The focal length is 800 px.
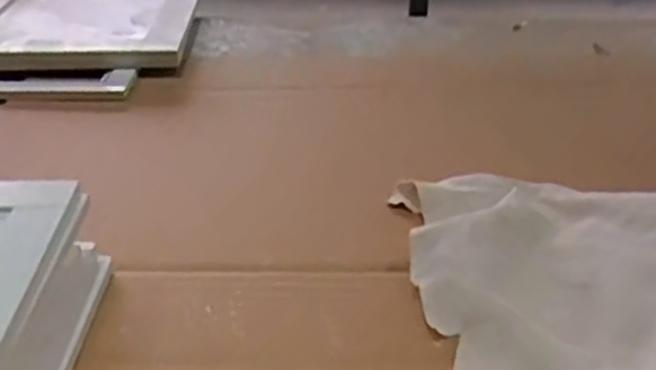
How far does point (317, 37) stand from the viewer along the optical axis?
1.241m

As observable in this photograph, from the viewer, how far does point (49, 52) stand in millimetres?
990

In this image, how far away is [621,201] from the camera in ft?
2.133

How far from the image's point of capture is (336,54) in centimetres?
117.6

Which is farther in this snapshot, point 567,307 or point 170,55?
point 170,55

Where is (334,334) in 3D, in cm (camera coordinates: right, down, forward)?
(0.4, 10.9, 59.0)

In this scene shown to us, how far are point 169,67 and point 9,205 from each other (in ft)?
1.565

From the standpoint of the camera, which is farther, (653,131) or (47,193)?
(653,131)

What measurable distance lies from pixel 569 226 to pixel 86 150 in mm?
521

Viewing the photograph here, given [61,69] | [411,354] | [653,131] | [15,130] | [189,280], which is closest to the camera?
[411,354]

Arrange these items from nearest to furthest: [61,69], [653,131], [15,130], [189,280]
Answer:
1. [189,280]
2. [653,131]
3. [15,130]
4. [61,69]

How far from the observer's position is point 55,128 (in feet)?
2.944

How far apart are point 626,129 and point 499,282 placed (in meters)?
0.274

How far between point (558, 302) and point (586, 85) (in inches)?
12.61

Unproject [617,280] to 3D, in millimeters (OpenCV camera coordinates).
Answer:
(210, 69, 590)

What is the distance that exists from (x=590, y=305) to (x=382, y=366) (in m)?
0.157

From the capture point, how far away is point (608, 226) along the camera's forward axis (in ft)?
2.077

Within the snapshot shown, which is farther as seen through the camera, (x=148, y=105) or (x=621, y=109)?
(x=148, y=105)

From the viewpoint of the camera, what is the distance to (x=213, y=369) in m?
0.560

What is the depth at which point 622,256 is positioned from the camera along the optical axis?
0.598 metres

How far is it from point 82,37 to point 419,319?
0.671 meters

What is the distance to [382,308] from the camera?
614 millimetres

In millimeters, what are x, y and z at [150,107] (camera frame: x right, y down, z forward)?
(-211, -92, 947)
